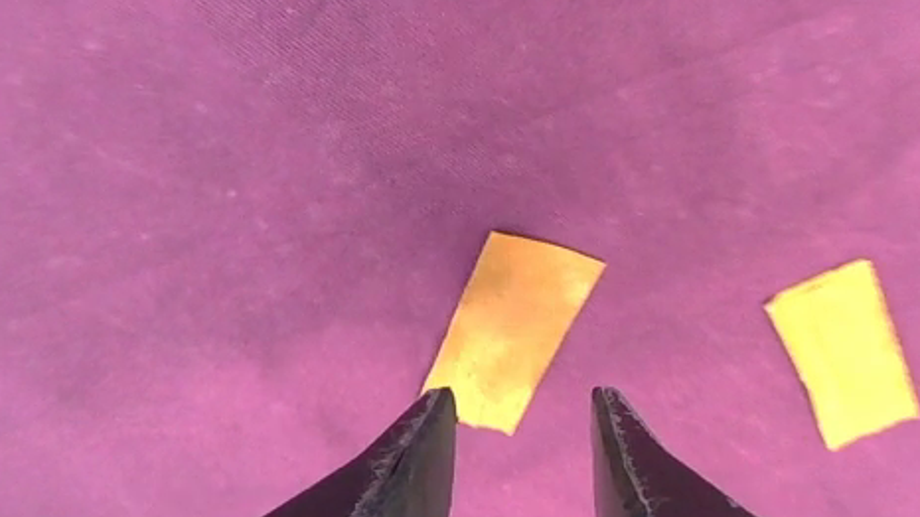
farther from viewpoint the cloth at (267, 46) vs the small orange-brown strip at (526, 293): the small orange-brown strip
